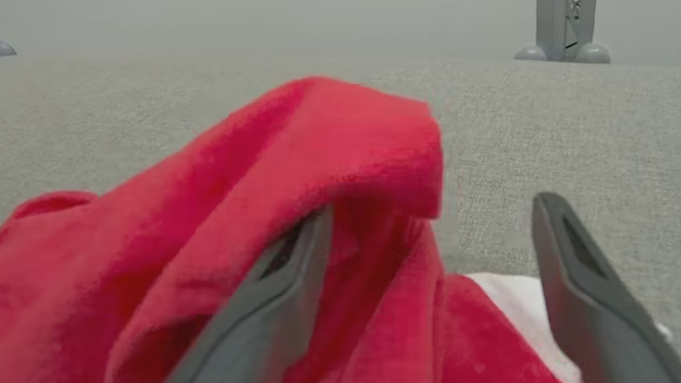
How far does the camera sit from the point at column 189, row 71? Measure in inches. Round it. About 16 in
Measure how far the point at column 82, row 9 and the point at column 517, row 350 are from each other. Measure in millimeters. About 923 mm
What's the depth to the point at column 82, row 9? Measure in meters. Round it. About 0.87 m
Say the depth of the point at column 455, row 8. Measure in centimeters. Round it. About 59 cm
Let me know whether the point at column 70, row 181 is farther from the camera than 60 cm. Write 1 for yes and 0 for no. 0
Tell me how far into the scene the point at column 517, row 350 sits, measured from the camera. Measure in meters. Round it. About 0.14 m
